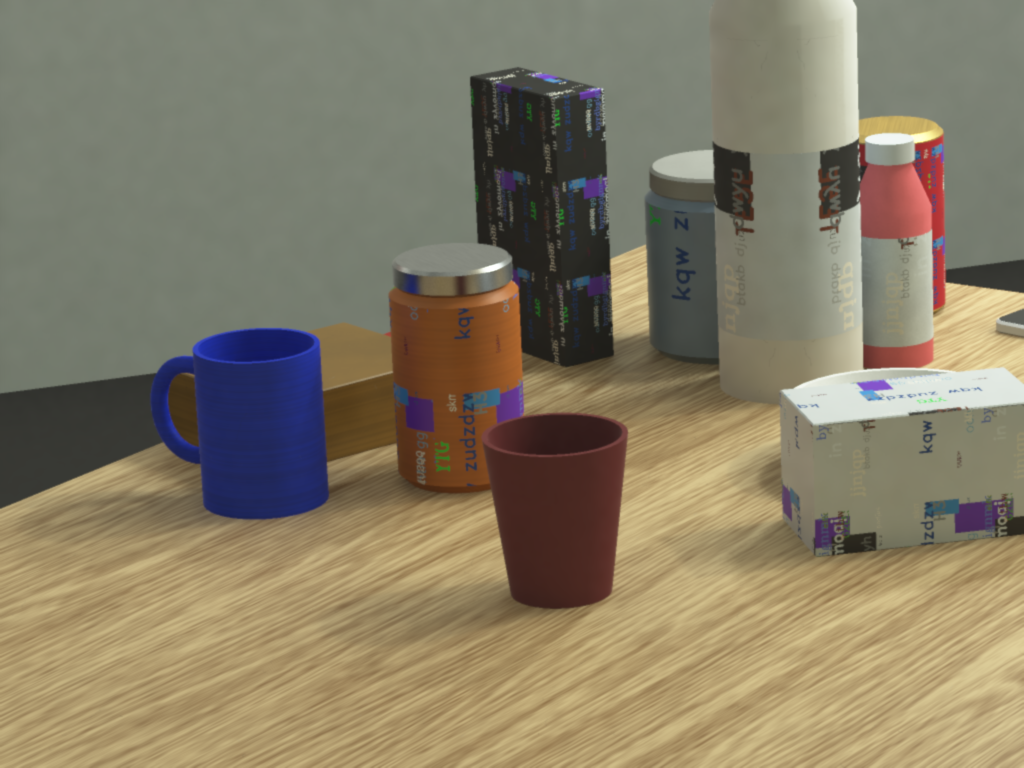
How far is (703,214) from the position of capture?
248.2cm

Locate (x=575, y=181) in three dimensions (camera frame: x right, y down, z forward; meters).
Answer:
(0.039, -0.126, 2.495)

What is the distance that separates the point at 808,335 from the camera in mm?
2414

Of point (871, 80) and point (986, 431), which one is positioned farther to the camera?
point (871, 80)

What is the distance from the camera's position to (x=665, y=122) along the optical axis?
584.1 centimetres

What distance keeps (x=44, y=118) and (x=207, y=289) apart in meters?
0.345

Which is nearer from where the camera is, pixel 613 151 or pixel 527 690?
pixel 527 690

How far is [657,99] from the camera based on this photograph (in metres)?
5.827

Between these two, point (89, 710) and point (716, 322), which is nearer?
point (89, 710)

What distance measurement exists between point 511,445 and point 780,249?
0.337m

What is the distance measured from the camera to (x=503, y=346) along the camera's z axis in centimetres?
227.1

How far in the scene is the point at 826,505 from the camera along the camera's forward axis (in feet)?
7.052

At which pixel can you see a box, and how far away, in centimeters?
(903, 461), 215.1 centimeters

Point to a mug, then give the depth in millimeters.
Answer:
(253, 421), 2243 millimeters

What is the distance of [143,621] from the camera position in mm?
2106

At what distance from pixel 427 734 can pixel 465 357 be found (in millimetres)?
374

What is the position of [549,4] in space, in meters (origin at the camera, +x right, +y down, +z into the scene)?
(0.053, -0.541, 5.737)

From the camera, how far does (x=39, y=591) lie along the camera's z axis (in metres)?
2.159

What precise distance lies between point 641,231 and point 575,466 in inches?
150.43
